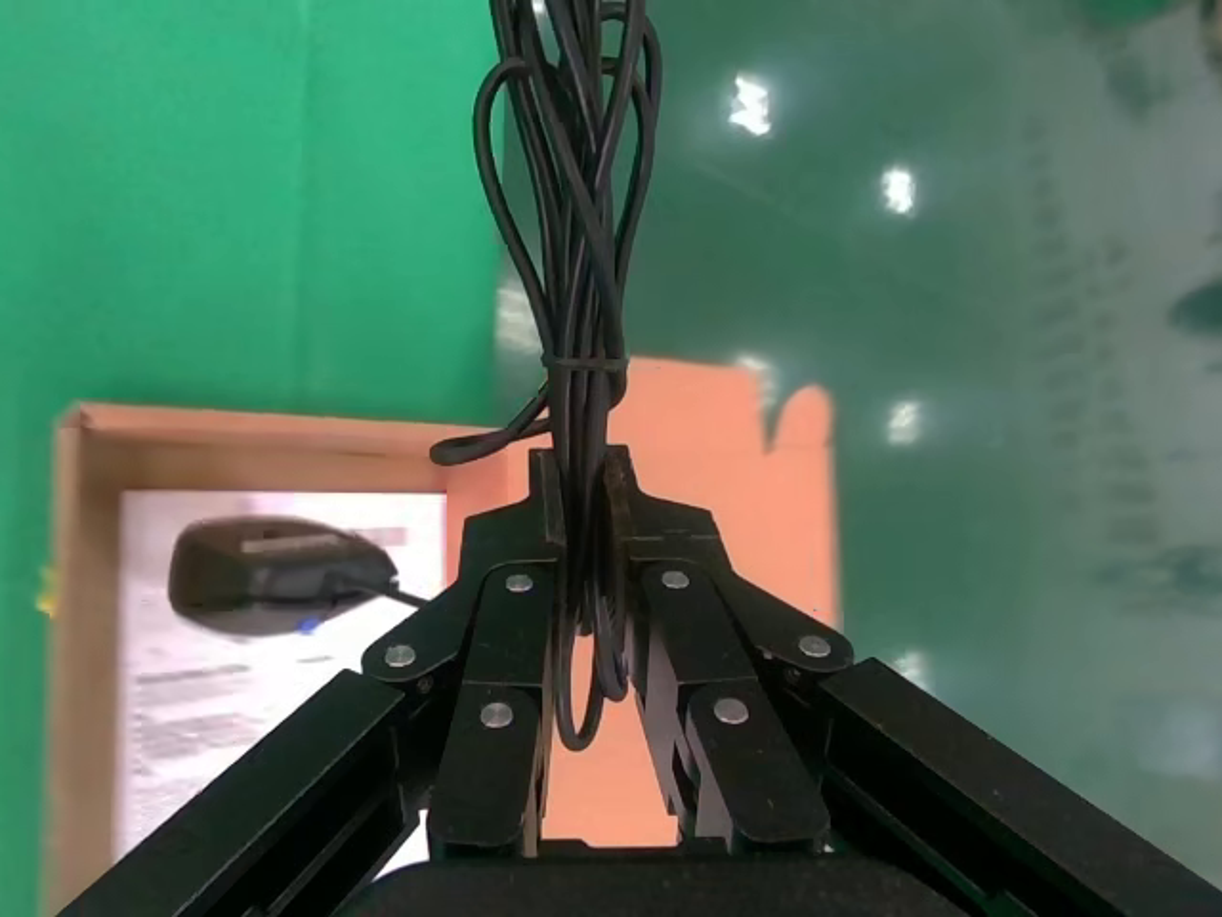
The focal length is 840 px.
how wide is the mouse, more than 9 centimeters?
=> nope
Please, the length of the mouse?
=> 9.6 centimeters
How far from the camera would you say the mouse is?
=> 34.6 centimeters
